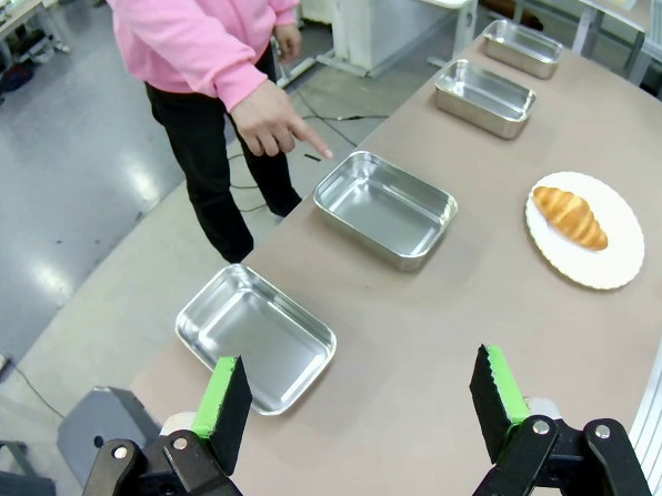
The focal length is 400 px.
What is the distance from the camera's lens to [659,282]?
1.651ft

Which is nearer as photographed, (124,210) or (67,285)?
(67,285)

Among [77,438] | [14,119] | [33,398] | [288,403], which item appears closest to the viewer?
[288,403]

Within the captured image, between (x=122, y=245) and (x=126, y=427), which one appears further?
(x=122, y=245)

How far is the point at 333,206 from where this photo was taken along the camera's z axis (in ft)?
2.004

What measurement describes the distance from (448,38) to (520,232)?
2.449 m

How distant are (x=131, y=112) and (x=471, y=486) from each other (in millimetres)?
2724

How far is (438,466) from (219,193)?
1.034 meters

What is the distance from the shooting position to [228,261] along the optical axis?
158.3cm

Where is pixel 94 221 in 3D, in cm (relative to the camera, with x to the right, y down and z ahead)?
(-125.4, -14.7, 188.9)

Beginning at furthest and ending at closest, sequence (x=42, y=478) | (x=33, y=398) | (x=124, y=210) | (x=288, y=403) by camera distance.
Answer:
(x=124, y=210) > (x=33, y=398) > (x=42, y=478) > (x=288, y=403)

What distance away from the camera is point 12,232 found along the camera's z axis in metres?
1.920

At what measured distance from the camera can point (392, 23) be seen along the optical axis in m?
2.160

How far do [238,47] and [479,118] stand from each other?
435 mm

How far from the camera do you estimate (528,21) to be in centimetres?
252.2

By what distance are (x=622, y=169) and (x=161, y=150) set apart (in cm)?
215.6

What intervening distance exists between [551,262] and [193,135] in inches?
35.10

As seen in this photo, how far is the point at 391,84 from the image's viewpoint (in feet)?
7.214

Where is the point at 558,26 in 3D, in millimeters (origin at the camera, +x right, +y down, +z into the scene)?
(2013, -1982, 2793)

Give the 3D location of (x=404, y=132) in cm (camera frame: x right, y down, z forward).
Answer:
(13.3, -20.9, 70.1)

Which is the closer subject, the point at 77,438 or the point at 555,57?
the point at 555,57

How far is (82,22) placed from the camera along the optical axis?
356.0 cm

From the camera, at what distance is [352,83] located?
2229 millimetres
